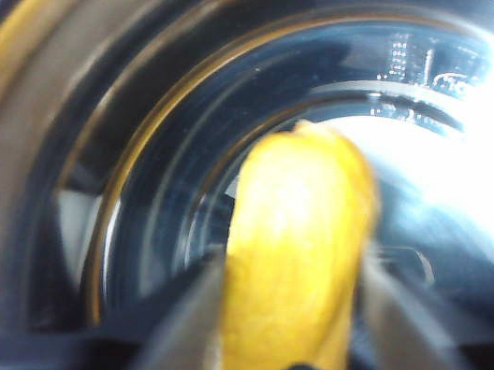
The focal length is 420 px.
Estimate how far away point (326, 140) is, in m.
0.12
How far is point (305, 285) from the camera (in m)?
0.11
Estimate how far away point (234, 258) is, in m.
0.12
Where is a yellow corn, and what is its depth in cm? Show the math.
Pixel: (297, 195)
Opposite edges: (226, 255), (356, 278)
Apparent span = √((356 - 226)² + (278 - 255)²) = 132 px
Real span ≈ 3.8 cm
Depth = focal length · real span / apparent span = 420 · 3.8 / 132 = 12.1 cm
